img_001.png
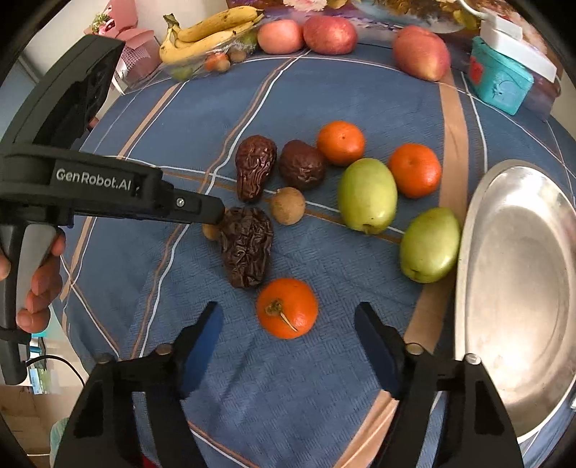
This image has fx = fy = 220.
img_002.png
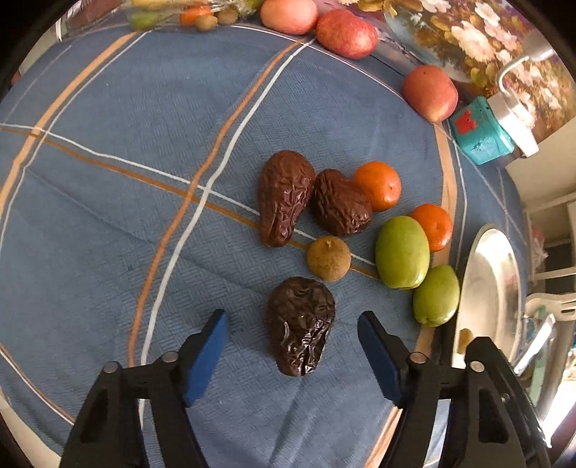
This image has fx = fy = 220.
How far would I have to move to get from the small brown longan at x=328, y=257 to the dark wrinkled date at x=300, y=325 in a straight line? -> around 0.040 m
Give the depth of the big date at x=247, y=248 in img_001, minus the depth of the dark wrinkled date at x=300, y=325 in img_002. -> 0.035 m
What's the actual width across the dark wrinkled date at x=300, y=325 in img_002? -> around 0.034 m
